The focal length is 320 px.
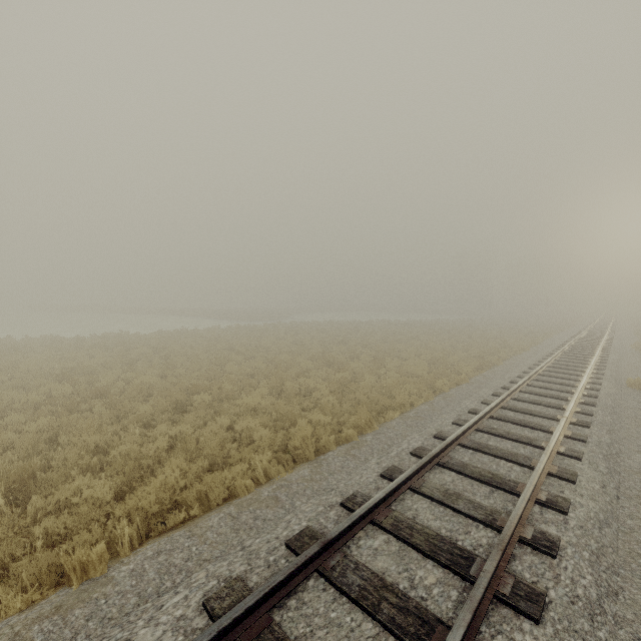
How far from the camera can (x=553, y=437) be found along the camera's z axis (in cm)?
676

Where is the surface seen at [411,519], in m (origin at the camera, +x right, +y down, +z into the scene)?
(1.26, 2.76, 4.46)

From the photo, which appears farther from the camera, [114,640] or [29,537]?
[29,537]

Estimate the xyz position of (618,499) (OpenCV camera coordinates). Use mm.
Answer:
(4939, 2963, 5312)

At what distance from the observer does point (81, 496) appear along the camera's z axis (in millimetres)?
5645

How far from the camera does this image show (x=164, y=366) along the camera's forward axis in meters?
14.2

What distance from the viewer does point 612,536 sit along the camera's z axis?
4438mm

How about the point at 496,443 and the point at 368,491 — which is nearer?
the point at 368,491

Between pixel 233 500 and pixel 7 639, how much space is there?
285cm

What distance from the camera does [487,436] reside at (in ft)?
23.9

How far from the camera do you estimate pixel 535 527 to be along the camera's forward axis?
4344 mm

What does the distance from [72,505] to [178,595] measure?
3085 mm

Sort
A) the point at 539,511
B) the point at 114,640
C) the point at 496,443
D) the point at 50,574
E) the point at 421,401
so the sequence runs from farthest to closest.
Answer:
the point at 421,401
the point at 496,443
the point at 539,511
the point at 50,574
the point at 114,640

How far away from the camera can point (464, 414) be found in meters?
8.62

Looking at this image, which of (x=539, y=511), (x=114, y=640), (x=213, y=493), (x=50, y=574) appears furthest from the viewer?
(x=213, y=493)

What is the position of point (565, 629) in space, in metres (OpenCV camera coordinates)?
(2.35, 2.97, 3.08)

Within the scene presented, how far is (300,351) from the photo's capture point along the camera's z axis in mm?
19484

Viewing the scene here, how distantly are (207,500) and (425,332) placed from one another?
26972mm

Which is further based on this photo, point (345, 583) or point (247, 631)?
point (345, 583)

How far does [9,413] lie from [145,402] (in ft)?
11.4
